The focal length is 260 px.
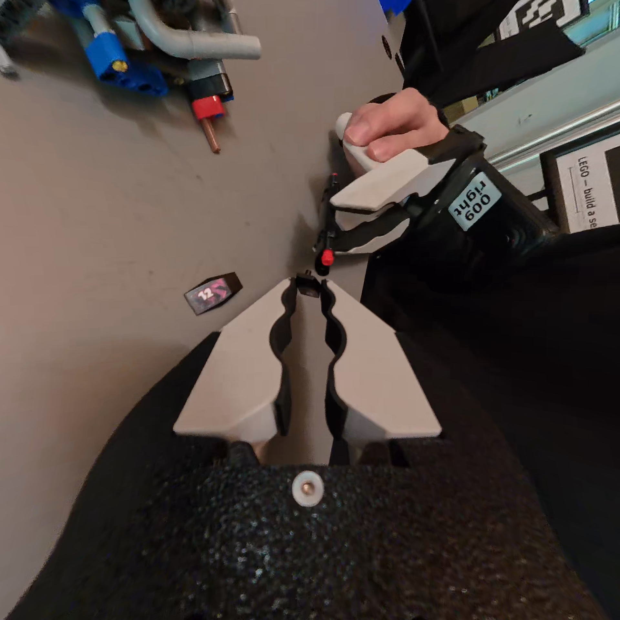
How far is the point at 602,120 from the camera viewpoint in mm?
2609

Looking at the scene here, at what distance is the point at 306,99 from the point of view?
22.9cm

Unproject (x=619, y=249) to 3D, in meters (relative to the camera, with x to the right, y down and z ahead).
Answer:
(0.278, -0.054, 0.233)

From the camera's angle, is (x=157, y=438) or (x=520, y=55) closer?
(x=157, y=438)

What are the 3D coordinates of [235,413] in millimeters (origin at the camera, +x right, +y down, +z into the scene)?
(-19, 27, 68)

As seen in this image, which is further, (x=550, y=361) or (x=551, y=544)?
(x=550, y=361)

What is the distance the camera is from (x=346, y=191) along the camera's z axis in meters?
0.137

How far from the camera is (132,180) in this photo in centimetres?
11.5

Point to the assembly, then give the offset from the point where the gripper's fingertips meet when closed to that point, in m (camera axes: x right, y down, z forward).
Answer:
[326,231], offset (0.009, -0.027, -0.016)

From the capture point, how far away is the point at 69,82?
4.08 inches

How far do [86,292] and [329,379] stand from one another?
0.314 ft

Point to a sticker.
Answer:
(213,293)

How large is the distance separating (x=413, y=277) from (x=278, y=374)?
10.86 inches

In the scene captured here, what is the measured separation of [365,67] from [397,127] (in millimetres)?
273

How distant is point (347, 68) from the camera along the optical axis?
1.006 ft

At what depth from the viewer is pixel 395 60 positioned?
1.500ft

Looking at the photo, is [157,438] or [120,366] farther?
[120,366]

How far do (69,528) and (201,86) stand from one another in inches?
7.13

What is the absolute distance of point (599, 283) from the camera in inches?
8.67
